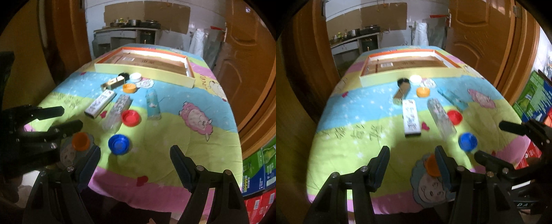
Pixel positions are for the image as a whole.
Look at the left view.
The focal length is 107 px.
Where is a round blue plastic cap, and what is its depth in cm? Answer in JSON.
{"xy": [118, 144], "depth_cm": 15.5}
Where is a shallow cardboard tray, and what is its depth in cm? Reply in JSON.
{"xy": [145, 70], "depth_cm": 26.2}
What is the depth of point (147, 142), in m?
0.159
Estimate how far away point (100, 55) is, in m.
1.891
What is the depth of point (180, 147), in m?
0.152
